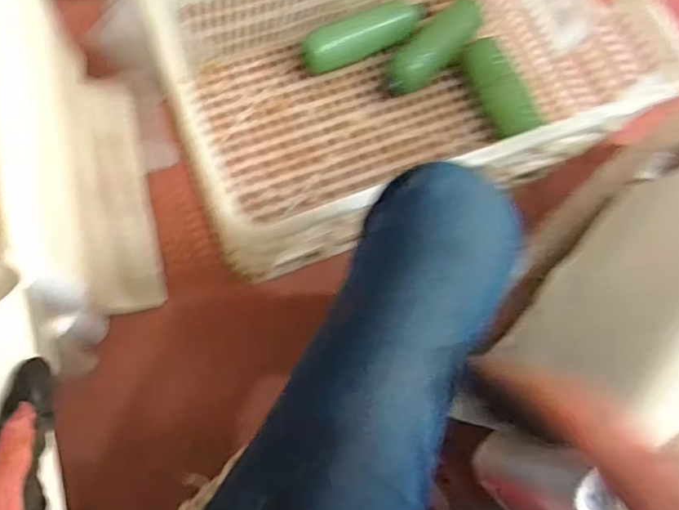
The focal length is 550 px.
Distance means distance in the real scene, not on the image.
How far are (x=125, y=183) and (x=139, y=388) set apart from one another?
0.319 metres

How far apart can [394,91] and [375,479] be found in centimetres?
69.3

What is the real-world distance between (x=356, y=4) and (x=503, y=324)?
1.884 ft

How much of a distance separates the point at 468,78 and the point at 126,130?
0.594 m

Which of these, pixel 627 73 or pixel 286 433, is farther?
pixel 627 73

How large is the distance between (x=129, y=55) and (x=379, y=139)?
0.462 meters

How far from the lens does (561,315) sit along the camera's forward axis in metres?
0.670

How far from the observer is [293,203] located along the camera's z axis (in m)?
0.894

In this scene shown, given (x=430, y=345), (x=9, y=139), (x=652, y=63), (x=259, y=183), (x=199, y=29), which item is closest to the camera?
(x=430, y=345)

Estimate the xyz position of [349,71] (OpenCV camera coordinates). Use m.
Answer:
(0.015, -0.327, 0.965)

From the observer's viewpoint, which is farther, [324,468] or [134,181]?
[134,181]

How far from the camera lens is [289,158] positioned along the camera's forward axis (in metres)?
0.912

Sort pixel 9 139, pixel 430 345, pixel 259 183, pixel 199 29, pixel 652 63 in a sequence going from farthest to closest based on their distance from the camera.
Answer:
pixel 259 183, pixel 199 29, pixel 652 63, pixel 9 139, pixel 430 345

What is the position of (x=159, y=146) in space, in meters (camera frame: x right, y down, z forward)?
(-0.309, -0.186, 0.900)

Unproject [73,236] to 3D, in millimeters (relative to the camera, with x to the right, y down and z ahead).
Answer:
(-334, -23, 656)

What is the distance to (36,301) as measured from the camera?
1.629 feet

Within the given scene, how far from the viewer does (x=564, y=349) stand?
64.9cm

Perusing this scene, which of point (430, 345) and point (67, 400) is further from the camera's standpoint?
point (67, 400)

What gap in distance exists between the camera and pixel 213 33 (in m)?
0.832

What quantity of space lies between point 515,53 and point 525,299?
17.43 inches

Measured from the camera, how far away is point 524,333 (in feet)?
2.263

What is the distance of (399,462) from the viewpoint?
442mm

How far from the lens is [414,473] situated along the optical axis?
1.526ft
